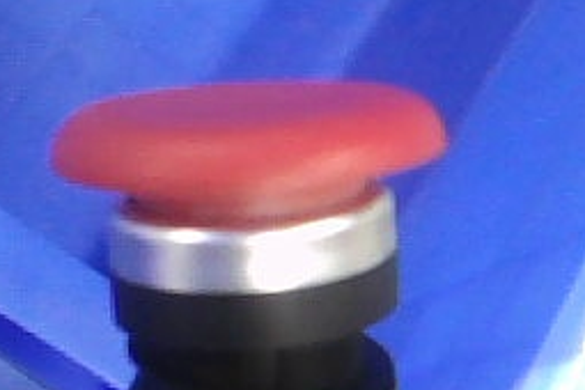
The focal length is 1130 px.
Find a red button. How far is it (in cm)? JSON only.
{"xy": [216, 154], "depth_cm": 10.6}
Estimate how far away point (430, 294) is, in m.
0.320
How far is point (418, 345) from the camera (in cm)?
29.6
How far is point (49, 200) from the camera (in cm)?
37.6
